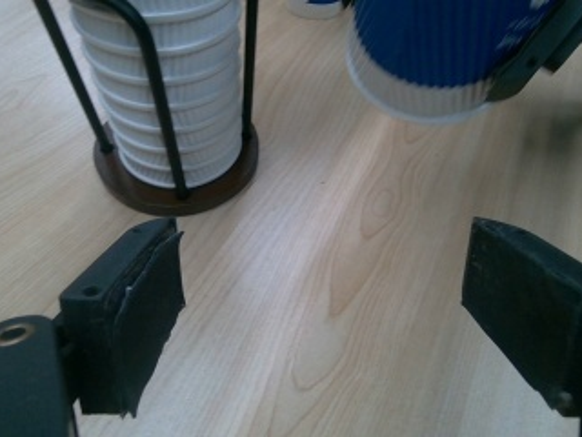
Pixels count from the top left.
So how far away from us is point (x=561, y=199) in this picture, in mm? It's about 282 mm away.
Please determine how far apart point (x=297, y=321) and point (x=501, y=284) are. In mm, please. My estimate is 138 mm.
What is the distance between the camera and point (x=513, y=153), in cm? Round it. Point (x=513, y=153) sits about 30 cm away.
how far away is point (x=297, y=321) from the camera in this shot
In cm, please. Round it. About 21 cm.
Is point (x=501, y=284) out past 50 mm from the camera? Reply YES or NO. YES
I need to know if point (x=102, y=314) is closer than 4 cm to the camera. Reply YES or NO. NO
